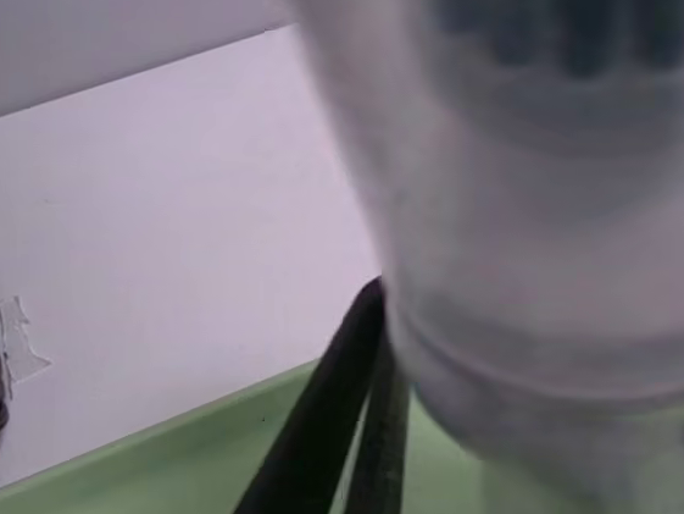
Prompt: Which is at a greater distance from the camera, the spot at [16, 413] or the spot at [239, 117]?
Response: spot at [239, 117]

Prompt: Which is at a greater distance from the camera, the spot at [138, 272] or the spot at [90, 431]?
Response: spot at [138, 272]

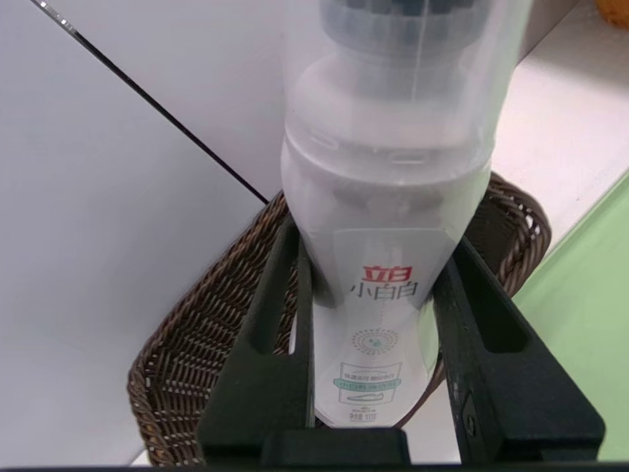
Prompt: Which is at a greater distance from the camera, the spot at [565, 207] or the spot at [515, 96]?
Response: spot at [515, 96]

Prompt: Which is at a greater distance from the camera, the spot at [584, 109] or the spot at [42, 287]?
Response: spot at [584, 109]

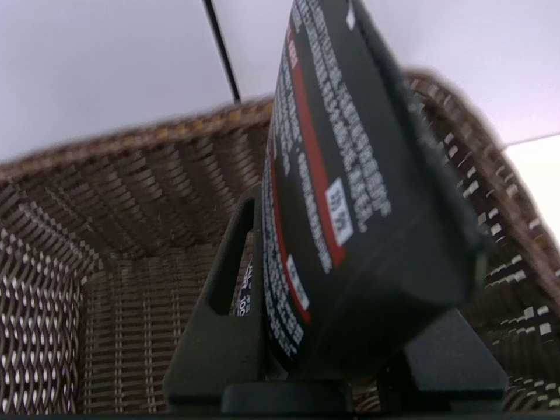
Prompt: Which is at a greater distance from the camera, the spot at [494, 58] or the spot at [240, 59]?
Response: spot at [494, 58]

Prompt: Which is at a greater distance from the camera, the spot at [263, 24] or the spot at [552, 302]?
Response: spot at [263, 24]

